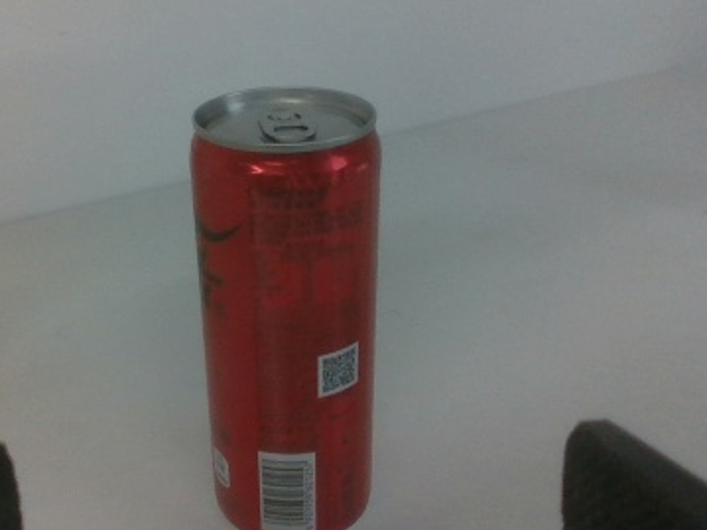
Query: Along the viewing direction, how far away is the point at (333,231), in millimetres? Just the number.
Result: 252
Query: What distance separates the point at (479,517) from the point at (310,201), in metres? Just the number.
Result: 0.155
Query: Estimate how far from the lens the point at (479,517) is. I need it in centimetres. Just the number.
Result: 33.5
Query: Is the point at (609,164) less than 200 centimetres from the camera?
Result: Yep
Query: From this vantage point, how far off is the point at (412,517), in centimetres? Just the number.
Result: 33.3
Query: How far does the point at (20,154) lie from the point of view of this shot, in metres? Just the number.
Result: 0.535
